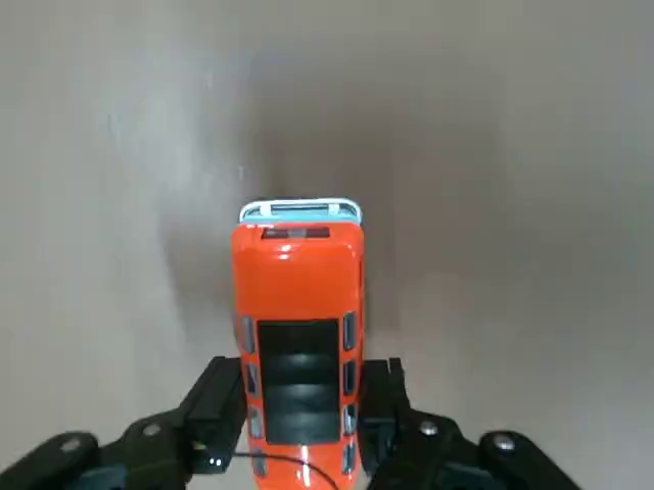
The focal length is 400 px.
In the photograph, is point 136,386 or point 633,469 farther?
point 633,469

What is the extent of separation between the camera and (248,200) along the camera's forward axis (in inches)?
6.74

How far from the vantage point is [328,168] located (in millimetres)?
172

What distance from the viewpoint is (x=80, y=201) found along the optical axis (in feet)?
0.536

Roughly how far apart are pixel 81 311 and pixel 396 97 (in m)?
0.168

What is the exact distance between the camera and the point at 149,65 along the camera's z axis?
0.503 feet

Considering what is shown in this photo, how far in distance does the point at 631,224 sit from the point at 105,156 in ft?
0.804

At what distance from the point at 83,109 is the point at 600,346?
277mm

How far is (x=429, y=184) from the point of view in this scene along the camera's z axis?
0.590ft

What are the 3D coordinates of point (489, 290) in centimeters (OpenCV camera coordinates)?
(8.0, 2.1, 19.8)

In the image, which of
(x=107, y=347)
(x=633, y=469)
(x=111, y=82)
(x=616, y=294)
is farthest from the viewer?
(x=633, y=469)

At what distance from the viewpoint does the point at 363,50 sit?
16.2 cm

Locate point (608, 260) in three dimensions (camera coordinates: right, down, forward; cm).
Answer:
(14.2, 0.6, 20.0)

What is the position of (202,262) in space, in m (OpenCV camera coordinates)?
(-0.057, 0.006, 0.176)

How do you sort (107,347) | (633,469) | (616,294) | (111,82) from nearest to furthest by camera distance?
(111,82) < (107,347) < (616,294) < (633,469)

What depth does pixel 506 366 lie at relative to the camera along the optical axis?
21.2 centimetres

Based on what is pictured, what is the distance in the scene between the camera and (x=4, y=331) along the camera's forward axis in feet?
0.570

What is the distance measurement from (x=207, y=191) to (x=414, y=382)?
0.140 m

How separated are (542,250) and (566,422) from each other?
0.111 m

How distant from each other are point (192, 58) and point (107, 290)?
10.5 centimetres

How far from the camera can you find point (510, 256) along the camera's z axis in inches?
7.67

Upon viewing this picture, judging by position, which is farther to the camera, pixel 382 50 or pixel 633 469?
pixel 633 469

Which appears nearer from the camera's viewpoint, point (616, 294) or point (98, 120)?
point (98, 120)
